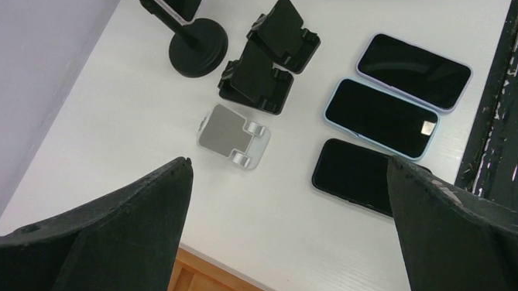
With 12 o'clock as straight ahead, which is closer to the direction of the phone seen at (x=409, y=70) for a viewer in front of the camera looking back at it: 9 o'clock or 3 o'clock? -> 9 o'clock
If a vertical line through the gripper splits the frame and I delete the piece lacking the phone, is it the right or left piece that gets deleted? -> left
